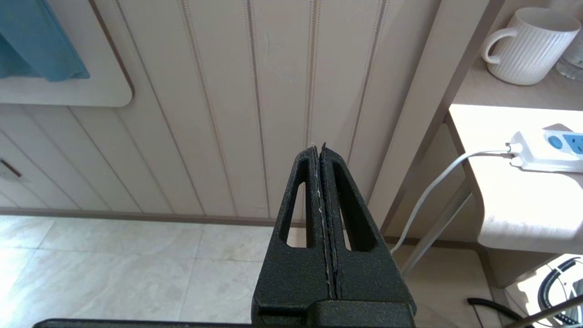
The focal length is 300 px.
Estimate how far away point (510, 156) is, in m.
0.40
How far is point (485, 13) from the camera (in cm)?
35.4
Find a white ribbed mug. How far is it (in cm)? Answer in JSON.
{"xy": [541, 31], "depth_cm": 43.9}
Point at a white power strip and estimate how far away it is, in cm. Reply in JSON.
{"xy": [547, 151], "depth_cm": 37.1}
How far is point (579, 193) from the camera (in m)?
0.36
